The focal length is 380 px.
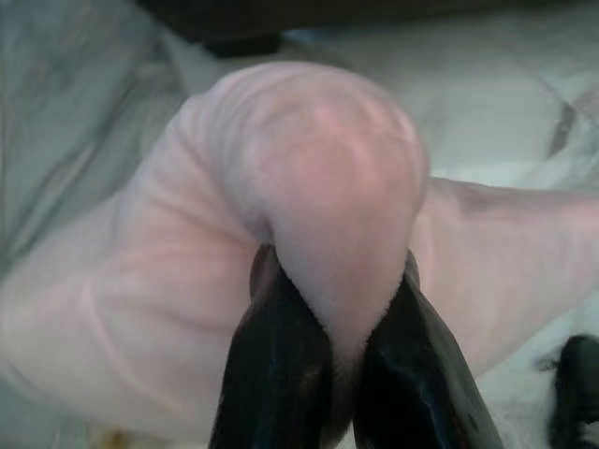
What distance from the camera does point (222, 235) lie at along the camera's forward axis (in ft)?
0.37

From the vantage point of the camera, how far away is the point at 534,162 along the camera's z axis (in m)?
0.68

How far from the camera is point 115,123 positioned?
83.8 centimetres

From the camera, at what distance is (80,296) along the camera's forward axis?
4.74 inches

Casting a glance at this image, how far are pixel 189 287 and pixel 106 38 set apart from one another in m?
0.96

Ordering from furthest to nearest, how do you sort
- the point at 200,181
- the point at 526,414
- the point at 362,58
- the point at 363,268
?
the point at 362,58
the point at 526,414
the point at 200,181
the point at 363,268

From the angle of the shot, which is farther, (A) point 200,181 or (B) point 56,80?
(B) point 56,80

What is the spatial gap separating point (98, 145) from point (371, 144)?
91.0 centimetres

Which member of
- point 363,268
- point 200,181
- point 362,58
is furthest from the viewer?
point 362,58

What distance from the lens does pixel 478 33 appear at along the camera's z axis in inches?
31.91

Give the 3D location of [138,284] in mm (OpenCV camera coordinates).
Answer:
(-51, 20, 119)

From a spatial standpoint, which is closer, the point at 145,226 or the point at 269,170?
the point at 269,170

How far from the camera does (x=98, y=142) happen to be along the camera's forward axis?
2.738 feet

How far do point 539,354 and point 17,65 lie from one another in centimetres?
122.6

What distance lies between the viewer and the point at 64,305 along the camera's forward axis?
0.12m

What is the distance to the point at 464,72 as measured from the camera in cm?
79.0

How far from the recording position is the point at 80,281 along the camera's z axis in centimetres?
12.2

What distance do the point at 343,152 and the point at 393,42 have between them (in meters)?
0.88

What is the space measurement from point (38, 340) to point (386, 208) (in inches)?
4.99

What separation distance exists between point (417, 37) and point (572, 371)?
0.70 m

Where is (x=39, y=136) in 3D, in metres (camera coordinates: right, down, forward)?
(-0.585, -0.191, 0.851)

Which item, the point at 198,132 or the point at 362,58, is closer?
the point at 198,132

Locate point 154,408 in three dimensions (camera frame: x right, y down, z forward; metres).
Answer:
(-0.045, 0.059, 0.118)
